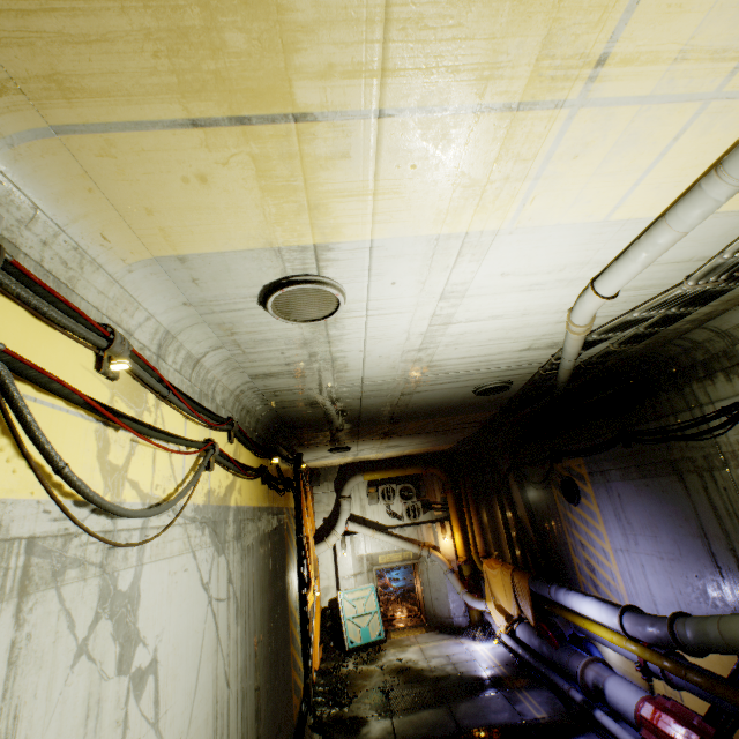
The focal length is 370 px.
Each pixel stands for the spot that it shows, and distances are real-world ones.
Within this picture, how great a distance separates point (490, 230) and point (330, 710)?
41.5 ft

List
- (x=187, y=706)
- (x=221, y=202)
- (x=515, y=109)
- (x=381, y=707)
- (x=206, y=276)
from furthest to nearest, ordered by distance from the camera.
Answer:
(x=381, y=707)
(x=187, y=706)
(x=206, y=276)
(x=221, y=202)
(x=515, y=109)

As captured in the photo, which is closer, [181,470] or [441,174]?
[441,174]

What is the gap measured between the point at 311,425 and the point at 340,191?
7211 millimetres

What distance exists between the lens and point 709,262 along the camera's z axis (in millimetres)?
4027

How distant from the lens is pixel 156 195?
241cm

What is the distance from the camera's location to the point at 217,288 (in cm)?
342

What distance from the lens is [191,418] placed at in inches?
165

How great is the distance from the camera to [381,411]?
877 centimetres

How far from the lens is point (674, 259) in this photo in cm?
400

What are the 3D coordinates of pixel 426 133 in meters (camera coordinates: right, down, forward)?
(0.35, -1.43, 2.24)

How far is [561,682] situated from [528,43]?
1286 centimetres

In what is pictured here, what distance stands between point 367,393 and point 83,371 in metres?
5.04

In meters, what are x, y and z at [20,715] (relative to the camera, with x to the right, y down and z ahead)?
(-1.75, 1.73, 1.85)

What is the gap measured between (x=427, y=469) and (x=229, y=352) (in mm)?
14054

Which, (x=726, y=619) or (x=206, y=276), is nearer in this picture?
(x=206, y=276)

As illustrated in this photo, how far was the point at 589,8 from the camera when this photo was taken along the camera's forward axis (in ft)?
5.76

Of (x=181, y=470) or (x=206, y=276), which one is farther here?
(x=181, y=470)

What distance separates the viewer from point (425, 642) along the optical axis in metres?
14.1

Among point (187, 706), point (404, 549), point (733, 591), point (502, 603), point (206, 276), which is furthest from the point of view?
point (404, 549)

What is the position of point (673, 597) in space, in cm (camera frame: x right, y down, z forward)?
(632, 474, 768)

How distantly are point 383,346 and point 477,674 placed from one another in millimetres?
11525

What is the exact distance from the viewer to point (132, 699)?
2.71 m
